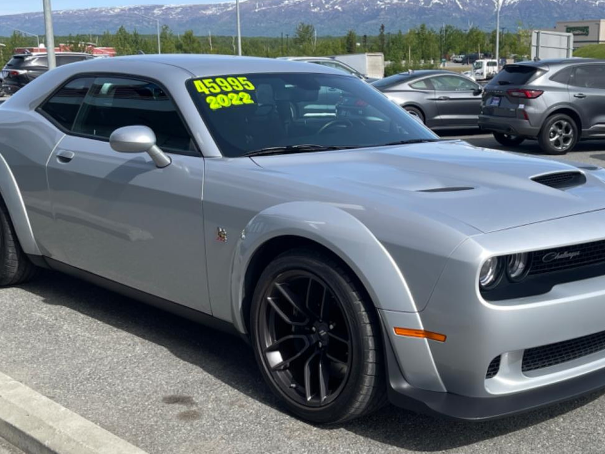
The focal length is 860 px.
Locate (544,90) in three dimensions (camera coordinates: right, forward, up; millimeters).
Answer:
(3975, 13983, 2243)

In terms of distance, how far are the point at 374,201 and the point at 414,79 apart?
13446 millimetres

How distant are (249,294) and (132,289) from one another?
37.7 inches

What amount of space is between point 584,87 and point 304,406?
12091 mm

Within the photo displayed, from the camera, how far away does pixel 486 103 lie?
14.7 meters

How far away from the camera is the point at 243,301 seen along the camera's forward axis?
384cm

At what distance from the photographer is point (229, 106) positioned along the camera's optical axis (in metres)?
4.37

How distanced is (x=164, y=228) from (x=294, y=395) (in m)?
1.09

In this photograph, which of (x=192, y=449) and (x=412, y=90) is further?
(x=412, y=90)

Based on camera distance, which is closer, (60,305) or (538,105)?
(60,305)

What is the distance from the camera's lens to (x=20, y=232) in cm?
529

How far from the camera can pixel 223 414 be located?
3.74 meters

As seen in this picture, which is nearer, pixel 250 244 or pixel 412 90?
pixel 250 244

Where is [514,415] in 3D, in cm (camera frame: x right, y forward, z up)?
(89, 356, -79)

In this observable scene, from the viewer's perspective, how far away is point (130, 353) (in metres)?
4.51

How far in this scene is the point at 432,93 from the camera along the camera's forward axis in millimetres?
16518

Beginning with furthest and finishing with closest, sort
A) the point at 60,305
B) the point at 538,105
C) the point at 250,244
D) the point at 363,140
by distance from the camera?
the point at 538,105 → the point at 60,305 → the point at 363,140 → the point at 250,244

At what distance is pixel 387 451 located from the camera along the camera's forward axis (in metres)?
3.38

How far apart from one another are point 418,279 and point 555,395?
707 mm

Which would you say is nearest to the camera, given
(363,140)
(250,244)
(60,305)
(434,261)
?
(434,261)

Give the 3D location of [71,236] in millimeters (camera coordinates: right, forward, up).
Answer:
(-1290, 4871, -51)

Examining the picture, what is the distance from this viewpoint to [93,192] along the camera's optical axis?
15.2 ft

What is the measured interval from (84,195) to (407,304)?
2.24 meters
